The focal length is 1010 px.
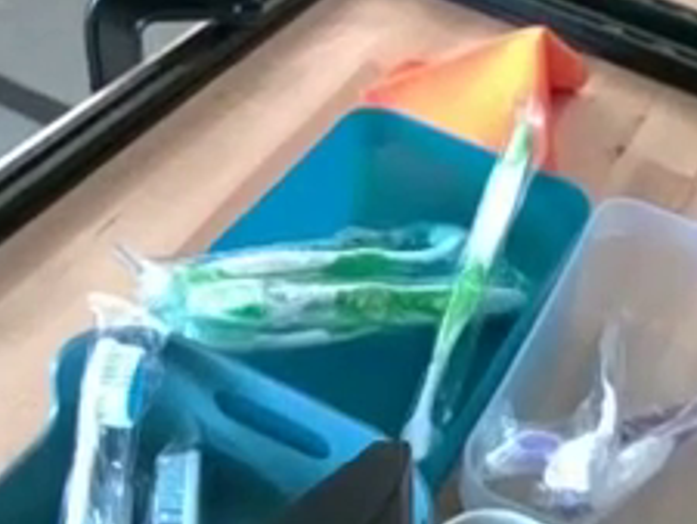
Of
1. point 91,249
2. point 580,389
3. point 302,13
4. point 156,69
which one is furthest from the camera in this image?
point 302,13

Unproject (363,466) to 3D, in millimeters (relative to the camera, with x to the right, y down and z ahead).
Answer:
(2, 21, 100)

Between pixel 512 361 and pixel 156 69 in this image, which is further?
pixel 156 69

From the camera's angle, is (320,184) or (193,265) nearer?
(193,265)

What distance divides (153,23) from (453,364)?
32.0cm

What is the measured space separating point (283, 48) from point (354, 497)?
57.8cm

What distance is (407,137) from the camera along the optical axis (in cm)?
49.1

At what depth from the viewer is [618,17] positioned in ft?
2.297

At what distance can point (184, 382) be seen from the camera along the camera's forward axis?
0.363 meters

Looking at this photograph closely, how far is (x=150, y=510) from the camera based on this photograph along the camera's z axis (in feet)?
1.157

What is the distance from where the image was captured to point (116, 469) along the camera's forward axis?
34.3cm

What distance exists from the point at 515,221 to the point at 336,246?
100 mm

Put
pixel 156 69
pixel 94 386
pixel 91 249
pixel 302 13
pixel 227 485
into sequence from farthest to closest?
1. pixel 302 13
2. pixel 156 69
3. pixel 91 249
4. pixel 227 485
5. pixel 94 386

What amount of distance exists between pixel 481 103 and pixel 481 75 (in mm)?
24

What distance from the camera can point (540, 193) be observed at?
1.515 feet

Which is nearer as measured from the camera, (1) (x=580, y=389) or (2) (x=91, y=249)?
(1) (x=580, y=389)

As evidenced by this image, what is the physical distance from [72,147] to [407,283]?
0.684 ft

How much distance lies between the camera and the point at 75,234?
51.1cm

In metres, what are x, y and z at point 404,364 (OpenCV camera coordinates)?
(0.025, 0.044, 0.433)

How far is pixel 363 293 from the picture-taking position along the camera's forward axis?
0.410 meters

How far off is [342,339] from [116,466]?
11.0 centimetres

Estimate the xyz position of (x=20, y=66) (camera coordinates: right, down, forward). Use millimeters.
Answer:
(-636, -380, 2113)

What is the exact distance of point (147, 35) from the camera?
2.062 feet
